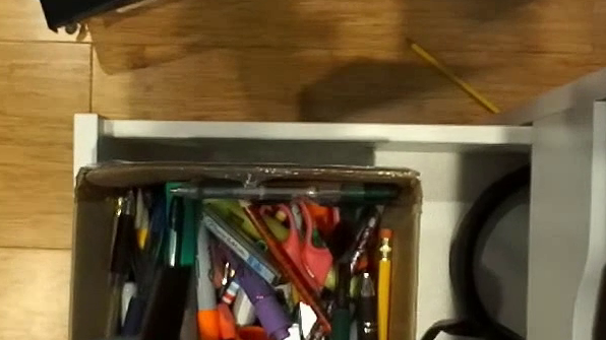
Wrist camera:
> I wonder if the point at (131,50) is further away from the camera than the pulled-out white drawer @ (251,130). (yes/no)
Yes.
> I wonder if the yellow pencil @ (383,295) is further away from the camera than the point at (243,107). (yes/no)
No.
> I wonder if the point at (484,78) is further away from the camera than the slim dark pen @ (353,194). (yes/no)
Yes.
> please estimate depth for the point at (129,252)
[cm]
That's 47.5 centimeters.
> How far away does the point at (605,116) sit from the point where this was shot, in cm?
40.5 centimeters or so.
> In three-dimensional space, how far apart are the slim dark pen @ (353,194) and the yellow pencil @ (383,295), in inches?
roughly 2.7 inches
